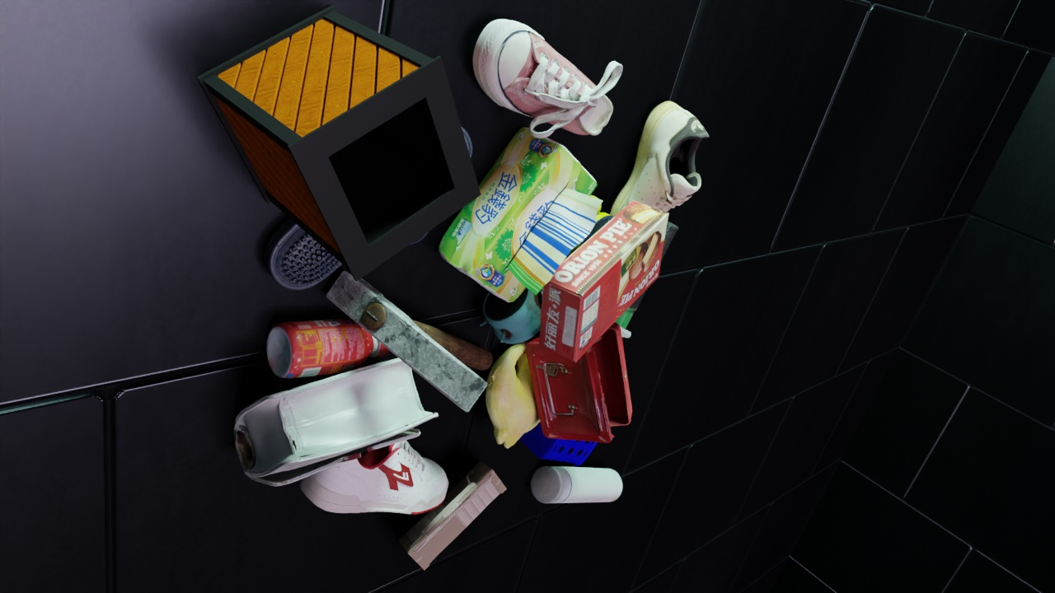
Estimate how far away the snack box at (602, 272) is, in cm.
101.6
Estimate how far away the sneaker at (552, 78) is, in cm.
87.3
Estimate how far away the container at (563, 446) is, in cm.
125.6
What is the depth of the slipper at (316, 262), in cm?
79.3
